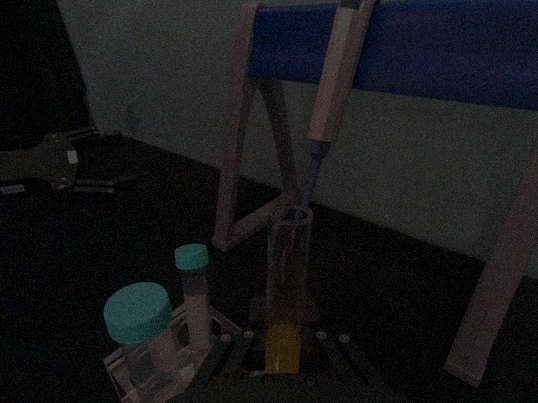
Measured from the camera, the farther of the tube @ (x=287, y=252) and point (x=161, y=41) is point (x=161, y=41).
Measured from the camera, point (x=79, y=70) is 84.5 cm away.
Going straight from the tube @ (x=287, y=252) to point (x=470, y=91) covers 19.5 cm.
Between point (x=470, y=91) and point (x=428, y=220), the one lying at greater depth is point (x=428, y=220).
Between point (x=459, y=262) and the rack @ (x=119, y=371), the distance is 37.0 cm.
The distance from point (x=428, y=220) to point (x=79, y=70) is 88.6 cm.
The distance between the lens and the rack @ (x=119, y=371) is 20.4 cm.
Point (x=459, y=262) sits 38.8 cm from the camera.
